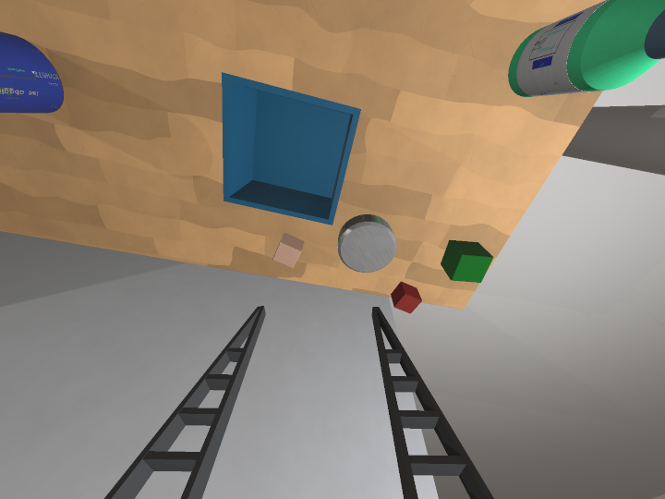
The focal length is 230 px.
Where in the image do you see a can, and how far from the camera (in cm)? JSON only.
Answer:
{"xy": [367, 243], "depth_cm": 33.1}

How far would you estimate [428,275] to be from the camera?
397 millimetres

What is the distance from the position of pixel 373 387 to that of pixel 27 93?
73.9cm

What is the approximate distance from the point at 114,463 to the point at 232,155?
540 mm

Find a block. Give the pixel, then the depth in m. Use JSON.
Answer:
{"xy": [288, 250], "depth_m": 0.343}

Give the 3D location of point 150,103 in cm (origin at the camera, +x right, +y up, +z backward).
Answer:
(-22.2, 17.8, -28.5)

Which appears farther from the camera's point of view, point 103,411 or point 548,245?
point 548,245

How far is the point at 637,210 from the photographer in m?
1.079

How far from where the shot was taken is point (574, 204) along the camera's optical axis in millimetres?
1078

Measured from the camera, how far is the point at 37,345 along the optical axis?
0.522 metres

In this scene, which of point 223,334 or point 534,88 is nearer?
point 534,88

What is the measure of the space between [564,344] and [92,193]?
2338mm

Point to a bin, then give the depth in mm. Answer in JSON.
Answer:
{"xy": [284, 149], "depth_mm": 302}

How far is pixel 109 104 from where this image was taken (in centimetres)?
28.8

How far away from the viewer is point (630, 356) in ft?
5.162

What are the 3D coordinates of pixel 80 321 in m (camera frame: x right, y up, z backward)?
(-0.631, -0.180, -0.587)

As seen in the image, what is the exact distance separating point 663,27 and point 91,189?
23.32 inches

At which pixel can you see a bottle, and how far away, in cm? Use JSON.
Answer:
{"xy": [590, 49], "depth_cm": 17.3}

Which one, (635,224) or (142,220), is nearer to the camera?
(142,220)

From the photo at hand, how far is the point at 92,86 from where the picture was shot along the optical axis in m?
0.279

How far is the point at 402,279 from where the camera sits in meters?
0.403
